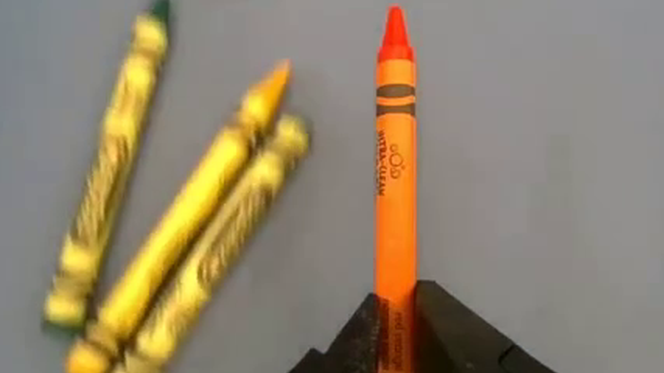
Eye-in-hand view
Estimate the distance from the camera to the surface at (50, 153). Measure in centimeters. Return JSON.
Answer: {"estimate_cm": 12.9}
Tell which is farther away: the surface at (555, 238) or the orange crayon located at (394, 199). Return JSON.
Answer: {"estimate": "surface at (555, 238)"}
please estimate depth for the surface at (456, 311)
Measure in centimeters. Return JSON.
Answer: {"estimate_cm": 8.9}
